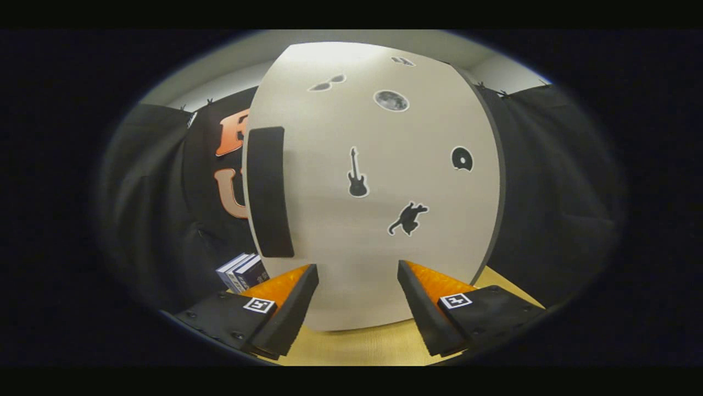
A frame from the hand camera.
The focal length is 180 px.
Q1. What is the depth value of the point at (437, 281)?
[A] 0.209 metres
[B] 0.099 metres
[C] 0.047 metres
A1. [B] 0.099 metres

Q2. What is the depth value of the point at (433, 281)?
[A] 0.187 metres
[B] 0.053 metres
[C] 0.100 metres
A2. [C] 0.100 metres

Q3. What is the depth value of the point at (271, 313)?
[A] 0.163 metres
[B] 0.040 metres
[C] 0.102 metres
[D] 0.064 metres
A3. [D] 0.064 metres

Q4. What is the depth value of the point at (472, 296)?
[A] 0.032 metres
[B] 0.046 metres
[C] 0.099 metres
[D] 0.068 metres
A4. [D] 0.068 metres

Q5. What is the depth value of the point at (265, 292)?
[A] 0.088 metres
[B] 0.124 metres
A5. [A] 0.088 metres

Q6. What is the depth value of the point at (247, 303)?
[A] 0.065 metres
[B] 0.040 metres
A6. [A] 0.065 metres

